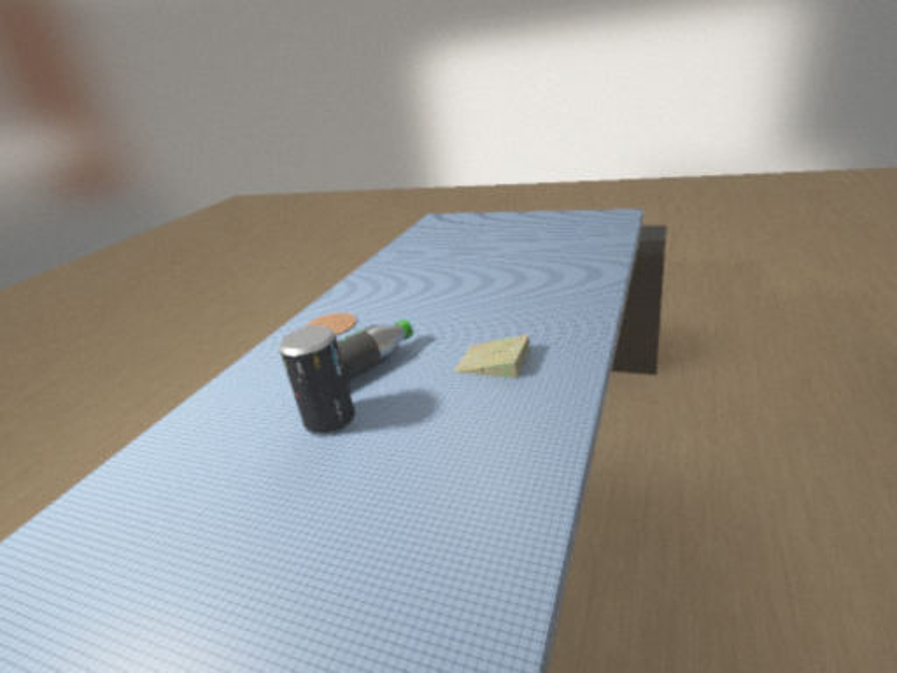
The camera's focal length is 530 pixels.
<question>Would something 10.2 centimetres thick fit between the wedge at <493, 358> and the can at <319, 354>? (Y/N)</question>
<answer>Y</answer>
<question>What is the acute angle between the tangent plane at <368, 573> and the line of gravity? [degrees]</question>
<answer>about 90°</answer>
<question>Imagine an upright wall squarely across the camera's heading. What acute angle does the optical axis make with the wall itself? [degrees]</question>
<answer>about 62°</answer>
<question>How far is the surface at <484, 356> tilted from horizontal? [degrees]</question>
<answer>about 16°</answer>
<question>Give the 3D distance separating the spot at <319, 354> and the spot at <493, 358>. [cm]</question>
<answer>about 24.5 centimetres</answer>
